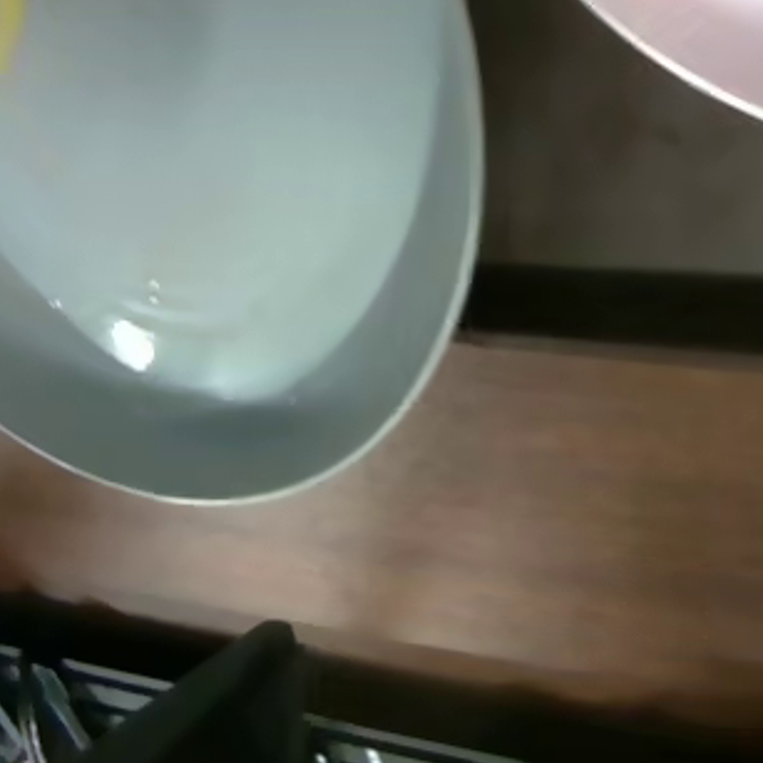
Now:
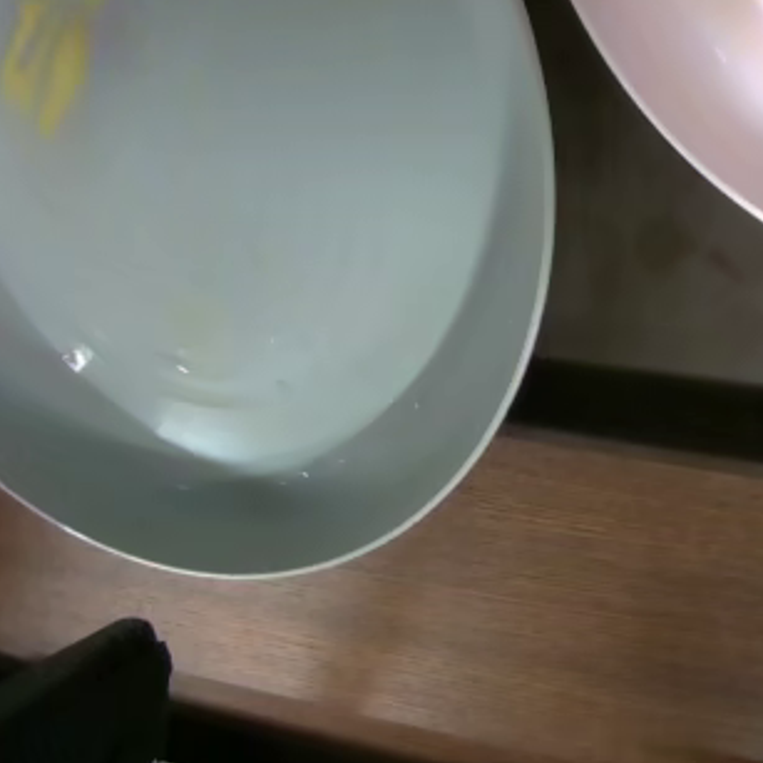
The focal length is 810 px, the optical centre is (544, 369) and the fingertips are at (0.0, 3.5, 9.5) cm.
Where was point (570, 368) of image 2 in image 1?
[537, 272]
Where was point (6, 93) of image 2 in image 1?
out of view
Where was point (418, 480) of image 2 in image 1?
[383, 396]
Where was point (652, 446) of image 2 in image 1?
[619, 344]
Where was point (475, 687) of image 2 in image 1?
[486, 605]
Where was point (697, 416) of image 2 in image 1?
[665, 310]
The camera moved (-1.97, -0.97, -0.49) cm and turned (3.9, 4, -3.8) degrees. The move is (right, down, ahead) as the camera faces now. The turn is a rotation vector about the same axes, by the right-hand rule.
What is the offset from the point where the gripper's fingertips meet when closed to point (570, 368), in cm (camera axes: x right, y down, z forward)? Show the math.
Same point in image 1: (537, 272)
Lens distortion: small
Corrected for the turn = (537, 272) rotated by (-3.9, -4, 3.8) degrees = (485, 325)
Shift in x = 485 − 570 = -85 px
Pixels from centre = 485 − 544 = -59 px
Depth = (focal length × move right − pixels from centre × move ahead) / shift = (810 × (-1.97) − (-59) × (-0.49)) / (-85) = (-1595.7 − 28.91) / (-85) = -1624.61 / (-85) = 19.1 cm
Right of the camera = (x − centre x) × depth / focal length = (570 − 544) × 19.1 / 810 = 0.6 cm
Down from the camera = (y − centre y) × depth / focal length = (368 − 369) × 19.1 / 810 = 0.0 cm
From the fingertips = (right, down, depth) − fingertips = (0.6, 0.0, 19.1) − (0.0, 3.5, 9.5) = (0.6, -3.5, 9.6) cm
Is that point where the fingertips would close? no
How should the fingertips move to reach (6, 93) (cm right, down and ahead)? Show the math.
Same point in image 1: out of view, so can't triangulate
Depth ≈ 19.7 cm
Right of the camera ≈ -13.3 cm
Down from the camera ≈ -6.8 cm
From the fingertips = (right, down, depth) − fingertips = (-13.3, -6.8, 19.7) − (0.0, 3.5, 9.5) = (-13.3, -10.3, 10.2) cm
Is that point where the fingertips would close? no
